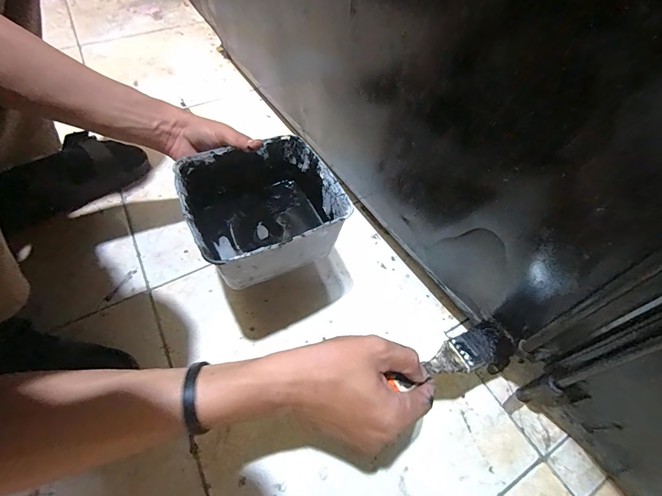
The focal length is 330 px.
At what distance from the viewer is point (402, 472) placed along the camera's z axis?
337 millimetres

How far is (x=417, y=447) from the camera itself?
0.349m

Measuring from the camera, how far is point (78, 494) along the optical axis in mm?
320

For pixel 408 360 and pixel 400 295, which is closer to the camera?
pixel 408 360

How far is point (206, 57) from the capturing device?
835 mm

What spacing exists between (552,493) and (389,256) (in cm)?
31.1

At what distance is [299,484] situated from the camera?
0.331 meters

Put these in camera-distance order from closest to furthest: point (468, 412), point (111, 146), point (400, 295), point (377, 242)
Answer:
point (468, 412), point (400, 295), point (377, 242), point (111, 146)

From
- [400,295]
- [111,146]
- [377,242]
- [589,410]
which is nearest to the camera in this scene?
[589,410]

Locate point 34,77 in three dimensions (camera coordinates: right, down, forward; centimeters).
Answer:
(-28.7, -16.6, 31.7)

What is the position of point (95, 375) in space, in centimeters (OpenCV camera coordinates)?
(-17.6, 9.5, 24.6)

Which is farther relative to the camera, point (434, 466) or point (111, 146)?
point (111, 146)

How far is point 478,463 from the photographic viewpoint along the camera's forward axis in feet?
1.118

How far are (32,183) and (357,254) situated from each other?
50.0 centimetres

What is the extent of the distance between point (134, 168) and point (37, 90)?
10.19 inches

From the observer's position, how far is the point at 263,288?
453 mm

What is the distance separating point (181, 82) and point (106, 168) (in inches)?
13.02

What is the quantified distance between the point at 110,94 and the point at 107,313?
0.866 ft

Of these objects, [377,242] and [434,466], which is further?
[377,242]

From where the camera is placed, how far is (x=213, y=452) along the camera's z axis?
0.343 metres

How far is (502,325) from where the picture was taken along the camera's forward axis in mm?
363

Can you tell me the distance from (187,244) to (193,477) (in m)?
0.298

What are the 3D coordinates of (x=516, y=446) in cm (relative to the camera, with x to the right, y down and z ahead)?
(19.7, 21.1, 35.1)
